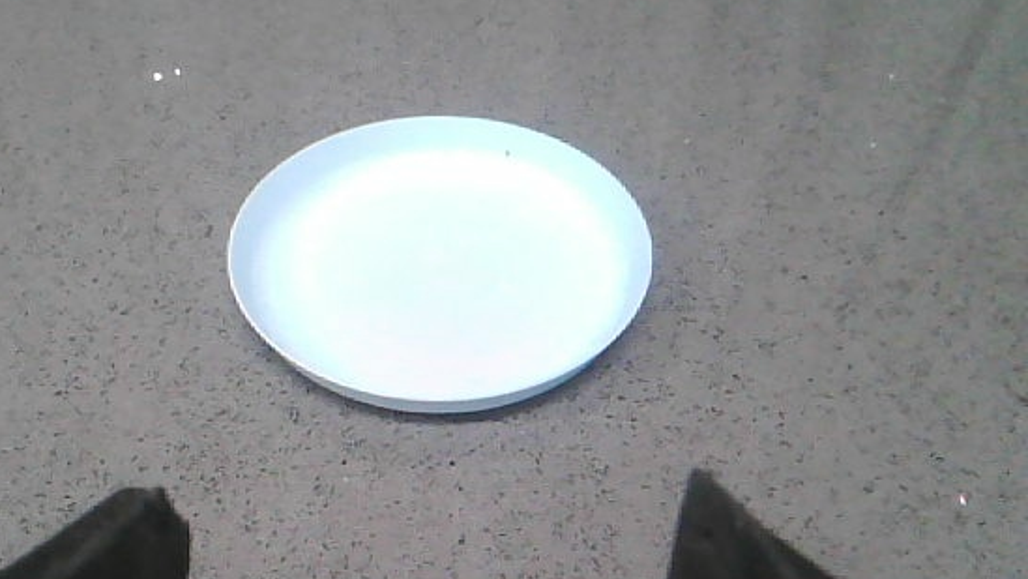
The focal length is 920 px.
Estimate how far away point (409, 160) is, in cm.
46.6
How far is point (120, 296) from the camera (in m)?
0.408
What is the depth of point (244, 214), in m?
0.415
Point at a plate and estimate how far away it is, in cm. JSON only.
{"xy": [439, 263], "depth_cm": 42.1}
